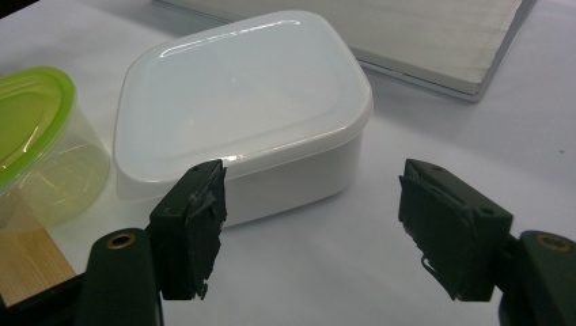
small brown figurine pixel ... Not found
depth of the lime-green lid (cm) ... 15.7
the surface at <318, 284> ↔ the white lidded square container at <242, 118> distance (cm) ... 9.2
